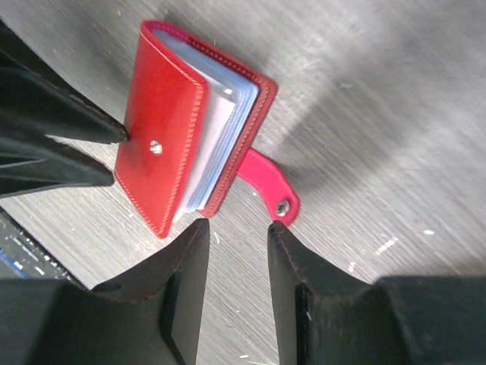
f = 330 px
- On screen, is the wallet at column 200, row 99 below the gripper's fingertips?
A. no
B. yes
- A. no
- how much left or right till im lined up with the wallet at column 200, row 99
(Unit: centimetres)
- 1.5 centimetres to the left
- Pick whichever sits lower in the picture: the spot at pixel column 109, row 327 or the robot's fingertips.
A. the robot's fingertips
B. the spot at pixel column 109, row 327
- B. the spot at pixel column 109, row 327
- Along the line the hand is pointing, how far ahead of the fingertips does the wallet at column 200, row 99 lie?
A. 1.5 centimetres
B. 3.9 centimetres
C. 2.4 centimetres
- B. 3.9 centimetres
